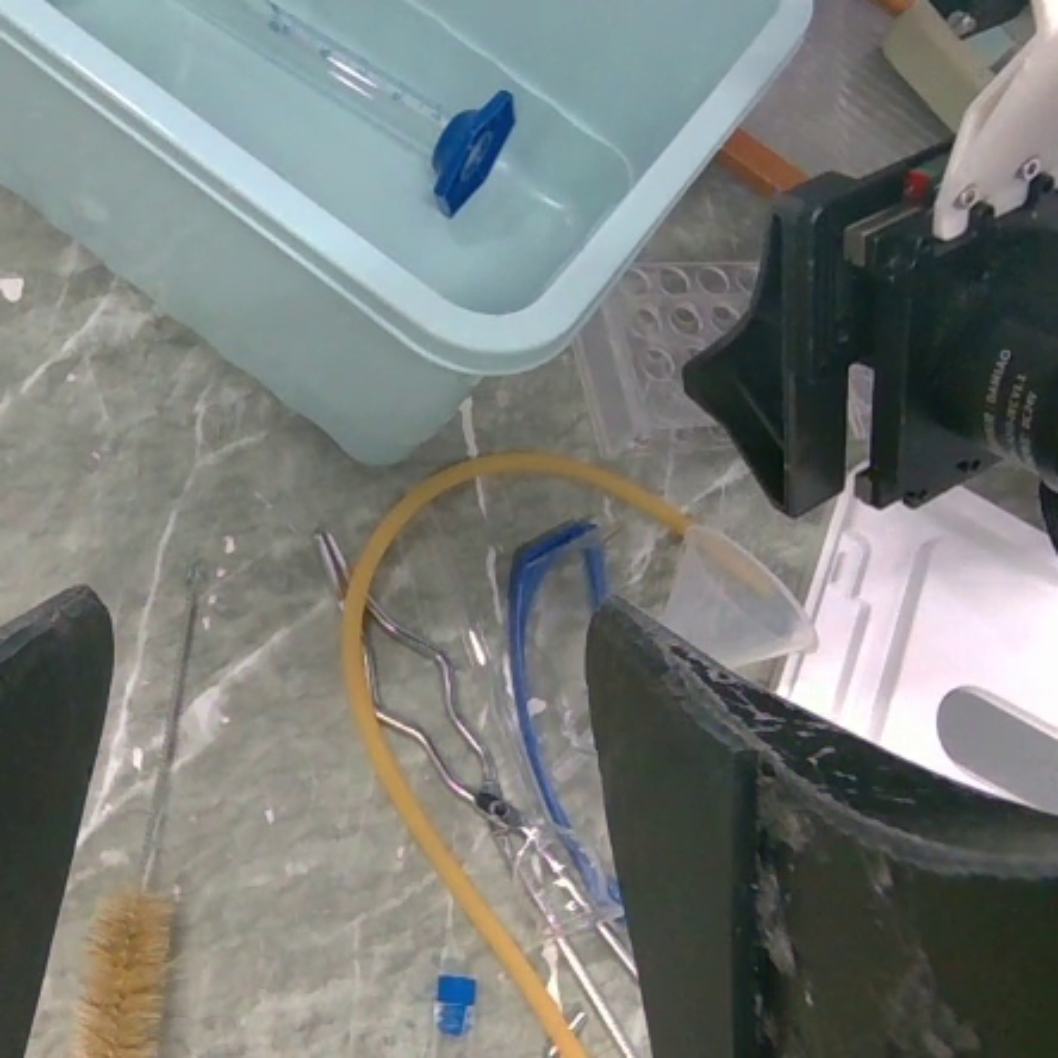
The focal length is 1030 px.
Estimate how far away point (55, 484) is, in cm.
37.7
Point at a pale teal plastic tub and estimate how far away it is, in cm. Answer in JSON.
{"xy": [232, 189], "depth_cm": 26.8}
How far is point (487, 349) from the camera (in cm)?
26.3
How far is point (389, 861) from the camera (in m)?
0.35
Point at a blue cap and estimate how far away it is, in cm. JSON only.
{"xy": [477, 129], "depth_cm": 42.2}
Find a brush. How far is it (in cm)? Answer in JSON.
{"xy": [127, 968], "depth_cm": 31.0}
